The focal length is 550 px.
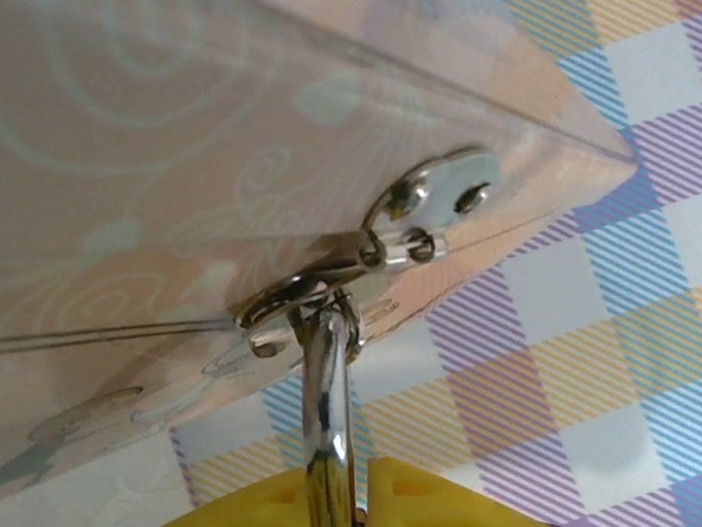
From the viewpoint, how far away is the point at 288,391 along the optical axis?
1.716ft

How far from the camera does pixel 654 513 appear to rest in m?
0.53

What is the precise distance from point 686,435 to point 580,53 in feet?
1.31

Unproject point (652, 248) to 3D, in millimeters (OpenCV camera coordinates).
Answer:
(304, -15, 556)

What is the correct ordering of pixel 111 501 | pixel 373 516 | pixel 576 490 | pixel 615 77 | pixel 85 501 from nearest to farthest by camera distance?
pixel 373 516
pixel 85 501
pixel 111 501
pixel 576 490
pixel 615 77

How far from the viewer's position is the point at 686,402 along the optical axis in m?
0.54

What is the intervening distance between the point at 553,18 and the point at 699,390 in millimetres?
404

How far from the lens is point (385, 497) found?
0.07 metres

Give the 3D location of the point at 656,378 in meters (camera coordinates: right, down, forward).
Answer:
(0.304, 0.115, 0.543)

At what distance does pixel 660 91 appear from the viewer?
572 mm

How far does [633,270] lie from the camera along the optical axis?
553 millimetres

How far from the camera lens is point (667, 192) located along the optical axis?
1.845 ft

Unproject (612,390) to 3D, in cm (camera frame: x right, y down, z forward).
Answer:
(25.9, 12.6, 54.0)

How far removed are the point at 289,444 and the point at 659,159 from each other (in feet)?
1.54

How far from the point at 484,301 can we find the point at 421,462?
0.555ft

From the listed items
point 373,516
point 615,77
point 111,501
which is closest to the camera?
point 373,516

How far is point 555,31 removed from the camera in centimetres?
57.3

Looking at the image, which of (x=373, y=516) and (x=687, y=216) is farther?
(x=687, y=216)

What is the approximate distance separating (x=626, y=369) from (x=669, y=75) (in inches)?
12.00

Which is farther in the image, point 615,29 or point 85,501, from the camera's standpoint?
point 615,29

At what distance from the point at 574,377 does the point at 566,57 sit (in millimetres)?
325

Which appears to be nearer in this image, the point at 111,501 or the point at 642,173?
the point at 111,501

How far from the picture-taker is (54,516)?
0.831 ft
